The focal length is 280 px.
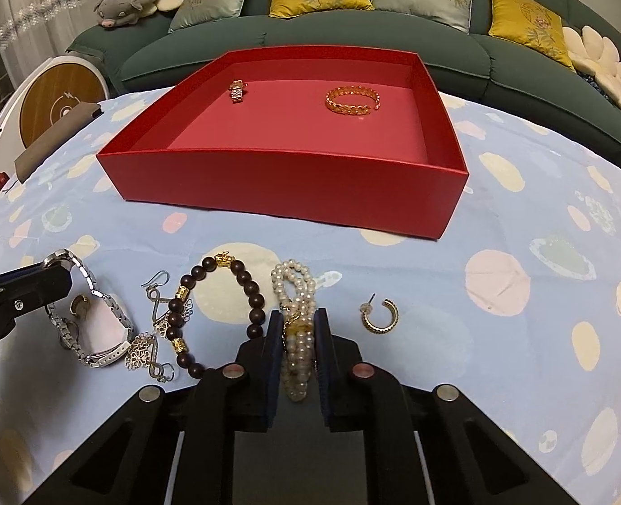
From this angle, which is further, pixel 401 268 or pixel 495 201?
pixel 495 201

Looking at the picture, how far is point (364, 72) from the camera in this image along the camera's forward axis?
27.7 centimetres

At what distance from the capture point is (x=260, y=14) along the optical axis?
906mm

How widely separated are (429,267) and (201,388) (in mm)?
126

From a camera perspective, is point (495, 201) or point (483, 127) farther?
point (483, 127)

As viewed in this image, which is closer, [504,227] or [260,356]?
[260,356]

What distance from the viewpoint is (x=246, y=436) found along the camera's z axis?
100mm

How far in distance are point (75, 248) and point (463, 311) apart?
0.910ft

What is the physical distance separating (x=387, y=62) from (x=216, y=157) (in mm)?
253

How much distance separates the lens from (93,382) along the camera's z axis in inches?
4.30

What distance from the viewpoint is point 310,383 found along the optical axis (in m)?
0.11

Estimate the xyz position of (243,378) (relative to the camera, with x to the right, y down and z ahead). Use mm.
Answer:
(-19, 37, 75)

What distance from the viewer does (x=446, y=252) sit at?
14.8cm

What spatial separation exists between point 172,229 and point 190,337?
0.261 ft

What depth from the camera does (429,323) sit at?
0.412ft

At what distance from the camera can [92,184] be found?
8.50 inches

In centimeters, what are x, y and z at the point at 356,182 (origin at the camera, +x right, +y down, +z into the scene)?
(2.2, -3.4, 13.0)

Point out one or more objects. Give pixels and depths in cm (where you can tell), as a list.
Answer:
- pearl necklace (295, 314)
- dark bead bracelet (216, 309)
- blue planet-print cloth (523, 291): 12.9 cm
- gold bangle (352, 101)
- gold watch (237, 91): 27.2 cm
- red box (279, 183): 14.2 cm
